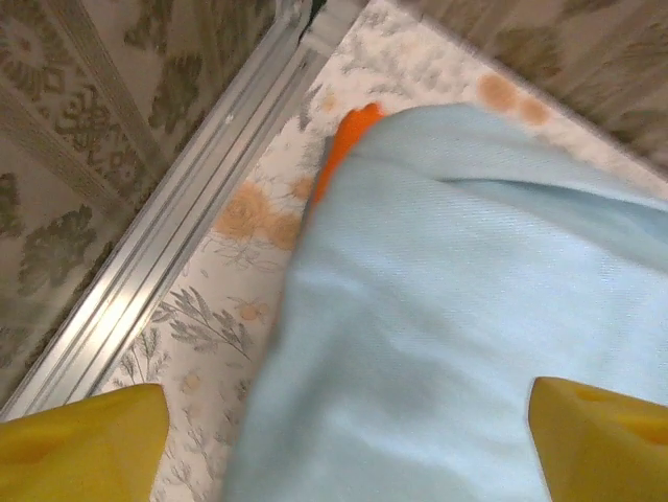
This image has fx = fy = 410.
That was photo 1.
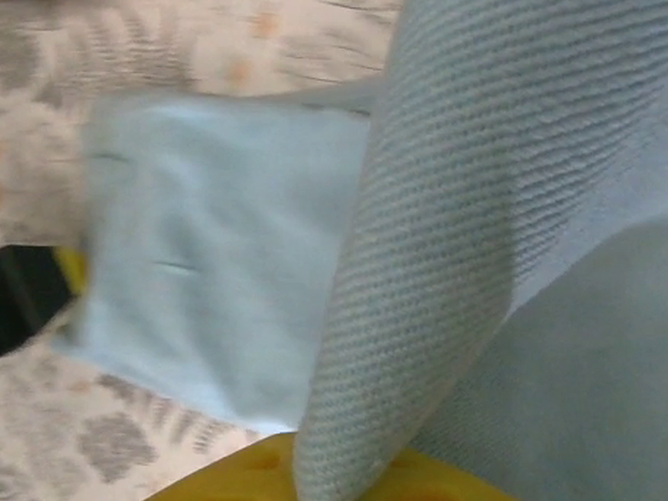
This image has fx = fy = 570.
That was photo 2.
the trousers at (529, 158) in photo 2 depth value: 6.2 centimeters
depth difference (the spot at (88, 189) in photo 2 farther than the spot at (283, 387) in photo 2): 9.5 centimeters
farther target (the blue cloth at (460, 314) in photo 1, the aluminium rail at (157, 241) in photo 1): The aluminium rail
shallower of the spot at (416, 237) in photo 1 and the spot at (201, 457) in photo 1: The spot at (416, 237) in photo 1
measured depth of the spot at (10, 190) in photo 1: 20.0 centimeters
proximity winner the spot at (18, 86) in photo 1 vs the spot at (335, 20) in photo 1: The spot at (18, 86) in photo 1
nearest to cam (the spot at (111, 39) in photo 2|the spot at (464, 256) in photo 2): The spot at (464, 256) in photo 2
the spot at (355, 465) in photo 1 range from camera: 17.4 centimeters
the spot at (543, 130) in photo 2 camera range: 6.1 centimeters
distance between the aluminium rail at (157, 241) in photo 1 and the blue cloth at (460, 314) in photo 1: 25.5 centimeters
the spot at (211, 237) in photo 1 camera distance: 30.5 centimeters
